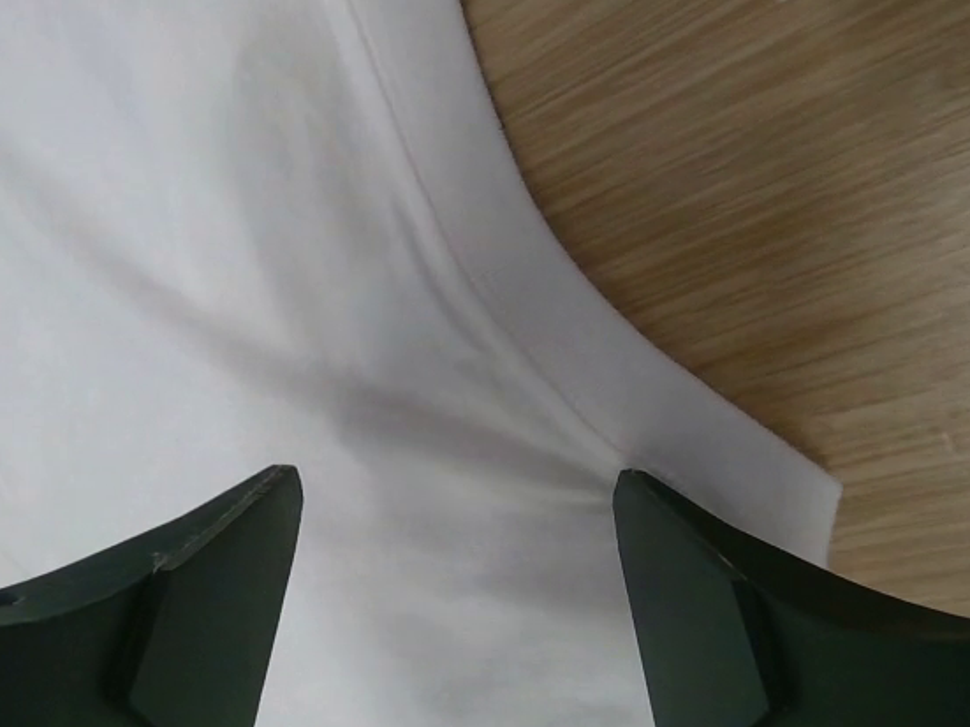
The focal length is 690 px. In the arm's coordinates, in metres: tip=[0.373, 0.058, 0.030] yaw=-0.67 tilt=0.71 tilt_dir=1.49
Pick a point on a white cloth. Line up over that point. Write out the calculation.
White cloth: pixel (222, 229)
Going straight down, the gripper lands at: (485, 460)
Gap right in the picture ≈ -0.073 m
Gap up in the picture ≈ 0.052 m
Picture right, in the arm's axes = (cos(yaw), sin(yaw)) = (cos(-0.67), sin(-0.67)) = (0.784, -0.621)
Picture up, in the arm's axes = (-sin(yaw), cos(yaw)) = (0.621, 0.784)
Move = gap right × picture right + gap up × picture up = -0.073 × (0.784, -0.621) + 0.052 × (0.621, 0.784) = (-0.025, 0.086) m
New position = tip + move = (0.373, 0.058) + (-0.025, 0.086) = (0.348, 0.144) m
Distance to move = √((-0.025)² + 0.086²) = 0.090 m
Already lined up (within 0.02 m)? 0.090 ≥ 0.02, so no
